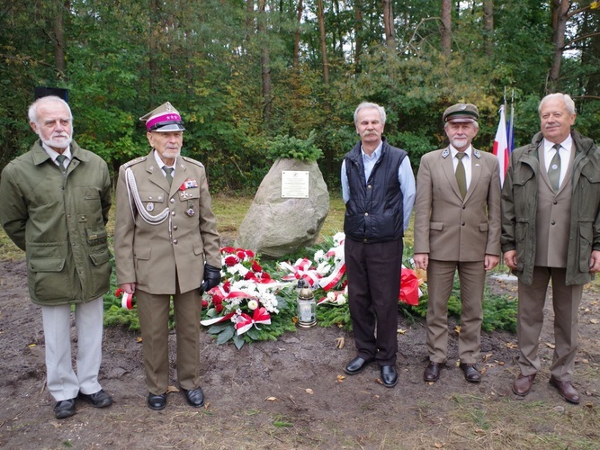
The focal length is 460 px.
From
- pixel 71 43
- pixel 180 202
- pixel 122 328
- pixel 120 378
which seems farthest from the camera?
pixel 71 43

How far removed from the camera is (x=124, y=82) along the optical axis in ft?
40.9

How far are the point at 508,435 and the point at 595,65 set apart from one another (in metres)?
14.7

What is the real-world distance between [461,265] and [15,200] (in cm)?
307

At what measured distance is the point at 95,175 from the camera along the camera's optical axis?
10.1ft

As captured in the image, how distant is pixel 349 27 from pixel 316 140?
5.66 metres

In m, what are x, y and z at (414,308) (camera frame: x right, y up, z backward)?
(1.15, -0.83, -4.63)

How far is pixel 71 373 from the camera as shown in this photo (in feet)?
10.4

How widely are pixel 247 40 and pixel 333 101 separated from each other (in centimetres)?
365

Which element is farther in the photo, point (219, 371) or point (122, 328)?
point (122, 328)

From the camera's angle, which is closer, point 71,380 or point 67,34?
point 71,380

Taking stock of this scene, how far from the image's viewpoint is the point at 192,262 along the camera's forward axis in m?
3.13

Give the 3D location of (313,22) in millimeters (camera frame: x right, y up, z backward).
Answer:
(579, 8565, -19695)

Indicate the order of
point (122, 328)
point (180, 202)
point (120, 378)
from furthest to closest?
point (122, 328), point (120, 378), point (180, 202)

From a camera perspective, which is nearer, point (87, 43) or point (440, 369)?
point (440, 369)

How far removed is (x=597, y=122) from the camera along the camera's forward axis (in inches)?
549

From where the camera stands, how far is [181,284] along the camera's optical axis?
121 inches

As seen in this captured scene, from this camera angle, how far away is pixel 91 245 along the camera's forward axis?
3034 millimetres

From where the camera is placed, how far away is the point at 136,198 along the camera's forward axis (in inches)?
119

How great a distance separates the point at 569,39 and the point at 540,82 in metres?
1.61

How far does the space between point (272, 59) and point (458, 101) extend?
617 cm

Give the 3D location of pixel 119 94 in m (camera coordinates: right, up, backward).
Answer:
(-4.94, 3.56, -12.86)

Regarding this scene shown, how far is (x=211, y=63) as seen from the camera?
14050 millimetres
